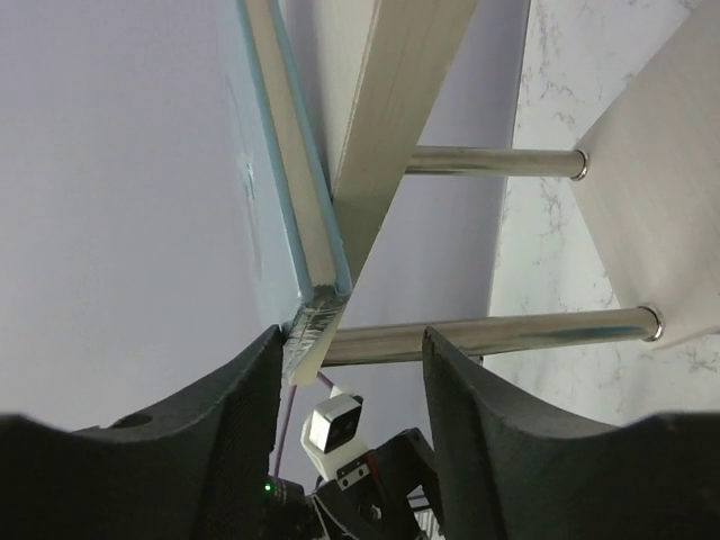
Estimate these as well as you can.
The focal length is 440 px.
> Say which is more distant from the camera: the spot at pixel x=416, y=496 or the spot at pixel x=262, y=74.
the spot at pixel x=416, y=496
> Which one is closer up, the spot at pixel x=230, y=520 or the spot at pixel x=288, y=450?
the spot at pixel x=230, y=520
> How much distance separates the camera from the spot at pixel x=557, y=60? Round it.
~21 inches
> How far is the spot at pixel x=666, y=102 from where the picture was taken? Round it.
~13 inches
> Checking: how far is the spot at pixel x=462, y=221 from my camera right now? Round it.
~29 inches
